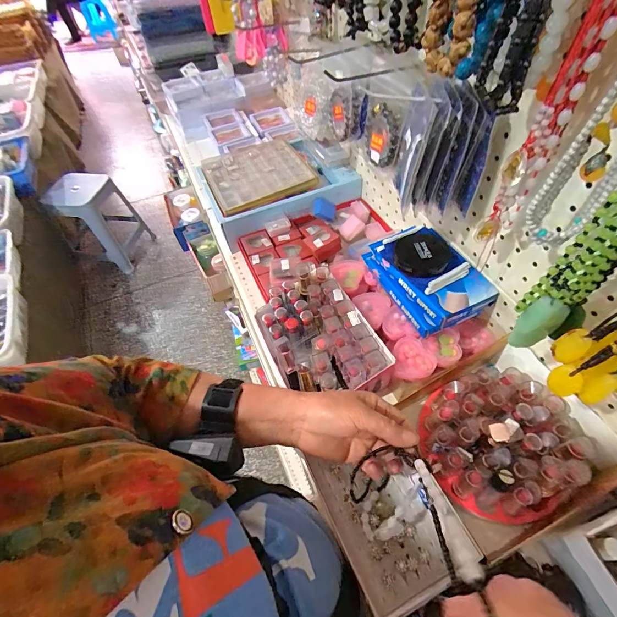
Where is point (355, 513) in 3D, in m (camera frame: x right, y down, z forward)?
(0.052, 0.228, 0.372)

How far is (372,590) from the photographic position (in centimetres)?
33.1

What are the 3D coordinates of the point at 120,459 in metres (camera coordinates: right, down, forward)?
(-0.122, 0.098, 0.216)

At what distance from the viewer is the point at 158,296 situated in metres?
1.66

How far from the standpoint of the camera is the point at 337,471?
0.40 m

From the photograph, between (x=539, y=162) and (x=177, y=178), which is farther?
(x=177, y=178)

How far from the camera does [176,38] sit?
1038 millimetres

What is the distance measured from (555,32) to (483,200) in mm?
200

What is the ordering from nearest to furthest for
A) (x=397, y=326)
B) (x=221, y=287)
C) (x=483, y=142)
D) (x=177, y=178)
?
(x=483, y=142) → (x=397, y=326) → (x=221, y=287) → (x=177, y=178)

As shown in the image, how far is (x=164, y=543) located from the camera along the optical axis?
0.622ft

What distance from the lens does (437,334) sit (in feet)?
1.50

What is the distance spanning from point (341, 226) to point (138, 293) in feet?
4.54

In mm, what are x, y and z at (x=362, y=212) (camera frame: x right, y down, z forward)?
(107, -192, 667)

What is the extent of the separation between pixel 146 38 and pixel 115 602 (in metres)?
1.37

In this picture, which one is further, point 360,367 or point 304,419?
point 360,367

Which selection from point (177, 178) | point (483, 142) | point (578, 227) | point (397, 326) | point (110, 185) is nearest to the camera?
point (578, 227)

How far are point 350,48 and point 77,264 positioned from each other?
5.672ft

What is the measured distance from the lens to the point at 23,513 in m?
0.16

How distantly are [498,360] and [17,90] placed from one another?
270.1 cm

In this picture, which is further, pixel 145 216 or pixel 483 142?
pixel 145 216

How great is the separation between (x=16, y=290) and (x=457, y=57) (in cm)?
144.0

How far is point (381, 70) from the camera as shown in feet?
1.29

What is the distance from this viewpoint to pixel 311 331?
47.5 centimetres
